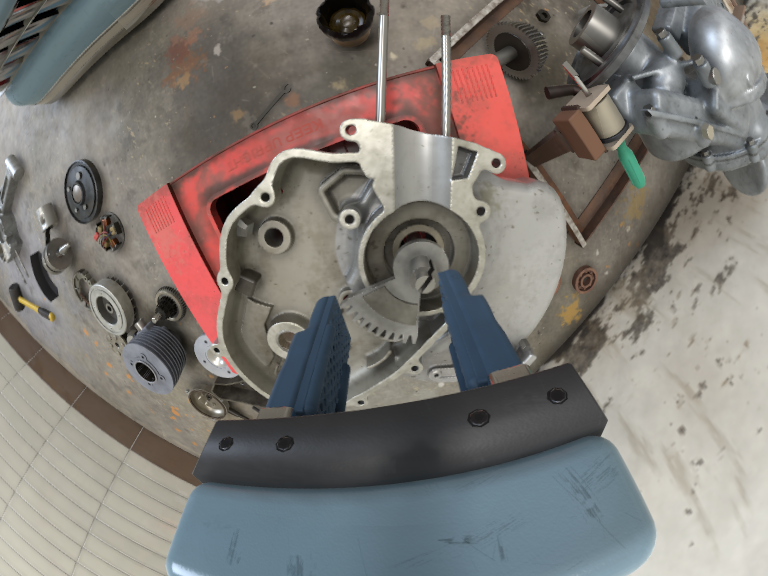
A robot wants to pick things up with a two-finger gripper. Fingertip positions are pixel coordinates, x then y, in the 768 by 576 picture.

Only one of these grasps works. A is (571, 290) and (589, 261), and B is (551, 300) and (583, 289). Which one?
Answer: A

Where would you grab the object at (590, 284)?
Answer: [[572, 293], [594, 262]]

